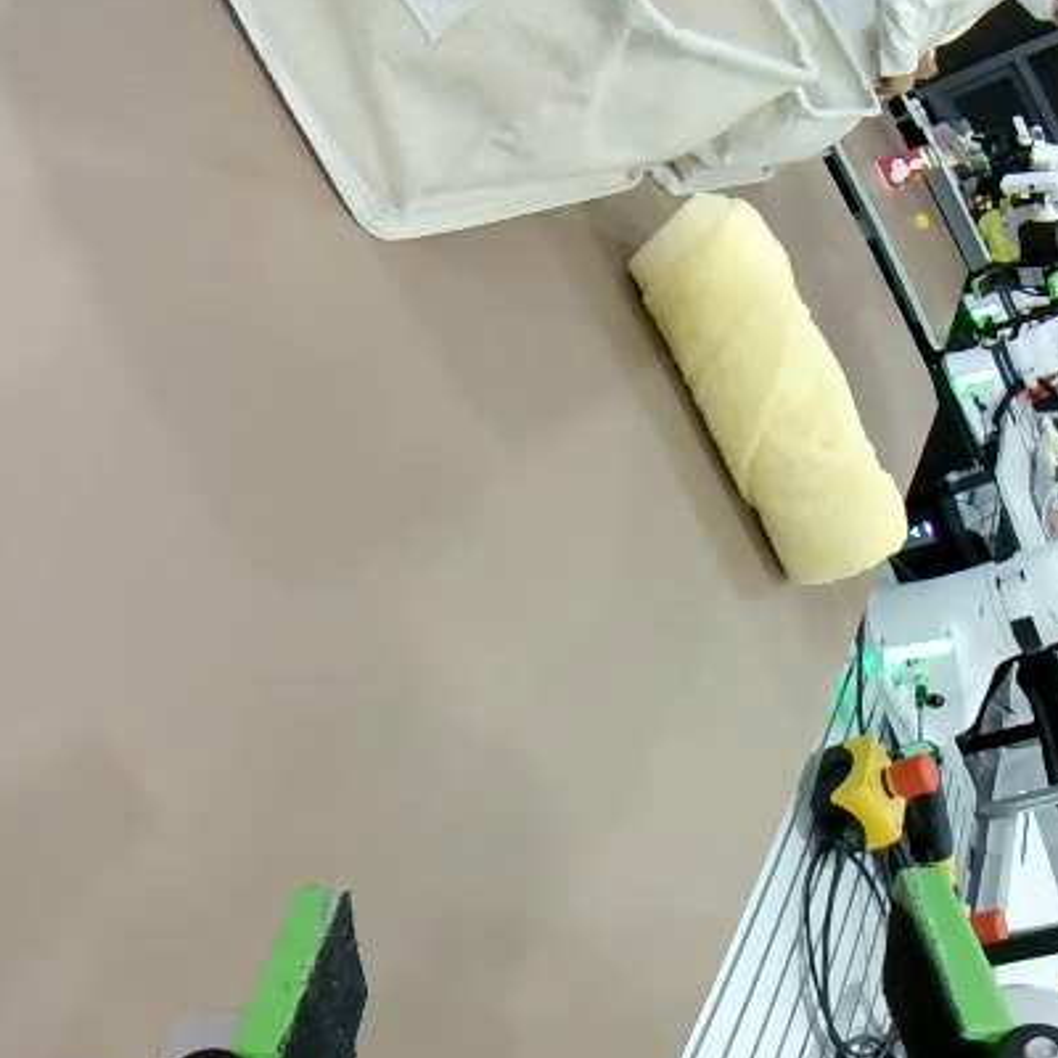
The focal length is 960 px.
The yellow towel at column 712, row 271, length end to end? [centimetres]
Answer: roughly 21.6 cm
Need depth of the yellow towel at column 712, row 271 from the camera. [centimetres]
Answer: roughly 46.9 cm
